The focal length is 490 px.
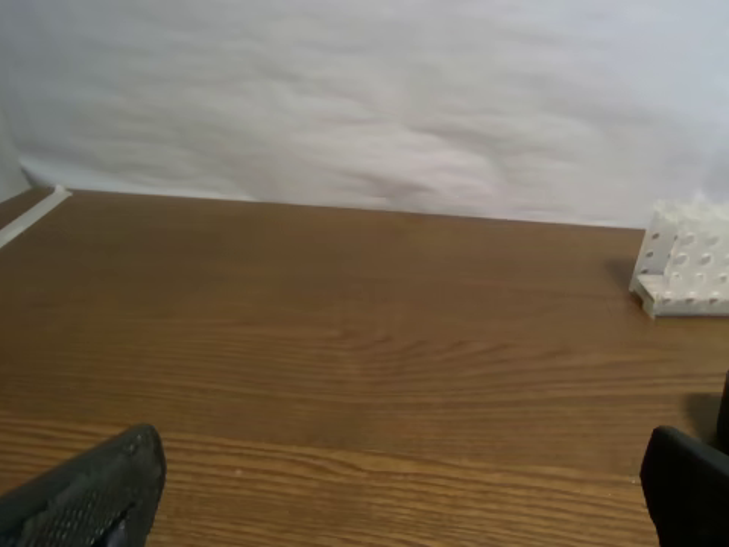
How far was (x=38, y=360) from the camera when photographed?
390 mm

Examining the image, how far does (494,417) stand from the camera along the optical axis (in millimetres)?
330

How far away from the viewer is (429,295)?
18.29 inches

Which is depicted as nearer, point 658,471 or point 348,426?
point 658,471

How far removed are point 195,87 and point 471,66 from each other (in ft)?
1.091

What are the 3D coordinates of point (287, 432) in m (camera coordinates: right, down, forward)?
(-0.049, 0.103, 0.323)

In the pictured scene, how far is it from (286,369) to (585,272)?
1.064ft

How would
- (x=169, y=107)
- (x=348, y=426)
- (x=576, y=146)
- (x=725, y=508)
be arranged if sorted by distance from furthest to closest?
(x=169, y=107)
(x=576, y=146)
(x=348, y=426)
(x=725, y=508)

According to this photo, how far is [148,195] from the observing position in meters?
0.689

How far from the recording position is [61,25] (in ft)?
1.982

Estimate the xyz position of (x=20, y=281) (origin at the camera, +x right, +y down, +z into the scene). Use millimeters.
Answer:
(-329, 8, 494)

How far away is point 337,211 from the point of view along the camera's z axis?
0.641 m

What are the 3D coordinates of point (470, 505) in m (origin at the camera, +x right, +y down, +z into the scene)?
(0.060, 0.131, 0.273)

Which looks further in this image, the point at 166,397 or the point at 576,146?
the point at 576,146

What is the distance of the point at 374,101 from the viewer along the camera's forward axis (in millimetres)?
582

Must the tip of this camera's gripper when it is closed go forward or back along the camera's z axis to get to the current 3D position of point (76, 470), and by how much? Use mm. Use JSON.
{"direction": "back", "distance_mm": 17}

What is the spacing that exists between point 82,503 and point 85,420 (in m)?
0.298

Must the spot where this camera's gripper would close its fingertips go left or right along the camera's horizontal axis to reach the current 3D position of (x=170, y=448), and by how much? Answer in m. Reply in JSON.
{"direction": "left", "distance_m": 0.127}

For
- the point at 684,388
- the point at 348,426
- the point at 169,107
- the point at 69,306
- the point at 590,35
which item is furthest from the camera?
the point at 169,107

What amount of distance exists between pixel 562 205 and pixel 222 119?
1.440 ft

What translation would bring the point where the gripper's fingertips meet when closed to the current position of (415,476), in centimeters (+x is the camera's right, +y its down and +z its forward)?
(2.4, 8.5, 19.5)

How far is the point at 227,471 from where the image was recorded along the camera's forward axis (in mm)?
298

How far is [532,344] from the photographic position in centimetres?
39.9

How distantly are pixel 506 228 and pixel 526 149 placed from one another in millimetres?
97

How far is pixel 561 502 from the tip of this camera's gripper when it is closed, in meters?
0.226

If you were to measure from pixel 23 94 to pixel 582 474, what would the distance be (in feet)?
2.492
